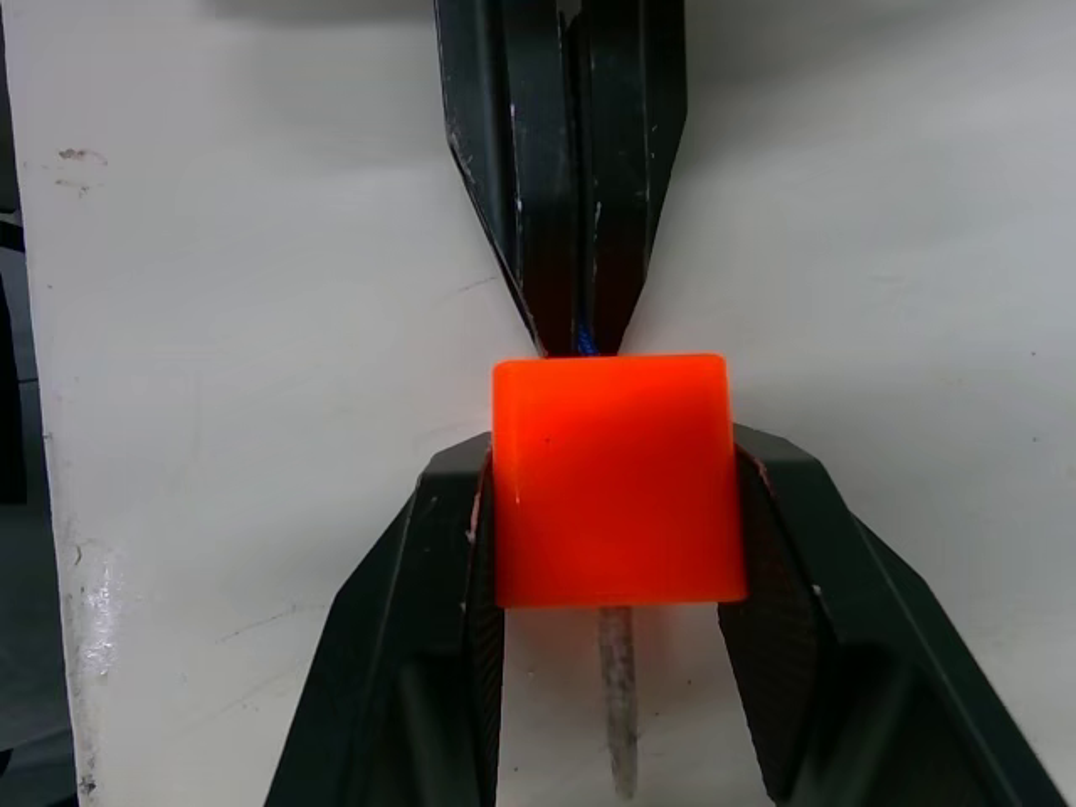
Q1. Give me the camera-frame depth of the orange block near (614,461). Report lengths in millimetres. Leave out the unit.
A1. 79

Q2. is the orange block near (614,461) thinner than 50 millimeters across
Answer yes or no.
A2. Yes.

